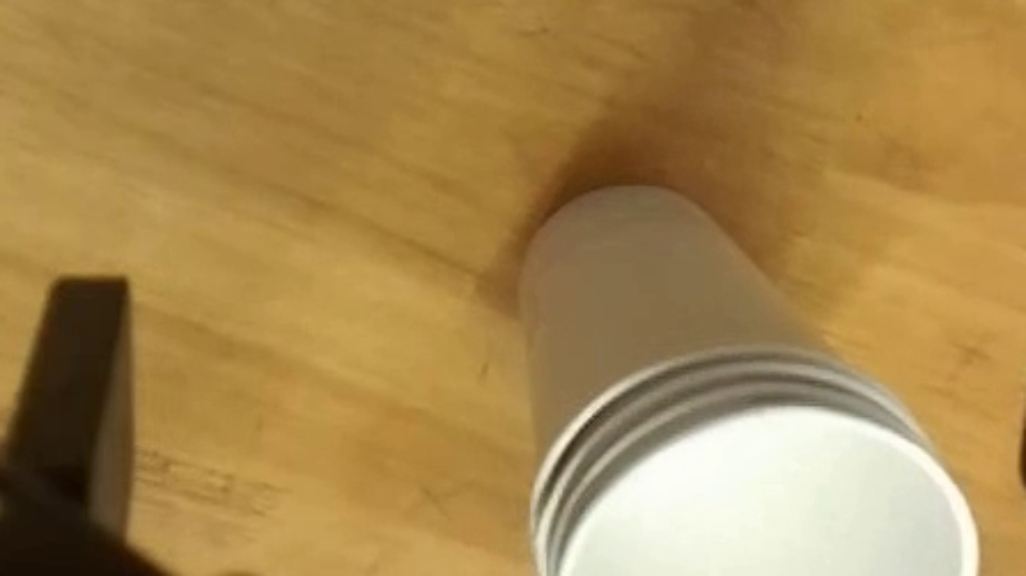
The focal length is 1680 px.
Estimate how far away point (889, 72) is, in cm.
45.2
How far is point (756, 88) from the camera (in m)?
0.452
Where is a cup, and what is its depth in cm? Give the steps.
Position in the image: (749, 508)
Edge pixels: (539, 457), (927, 440)
Size in pixels = sqrt((927 - 539)**2 + (457 - 440)**2) = 388 px
Actual size ~ 7.9 cm
Depth = focal length * actual size / size in pixels = 1680 * 7.9 / 388 = 34.2 cm
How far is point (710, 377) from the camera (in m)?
0.350
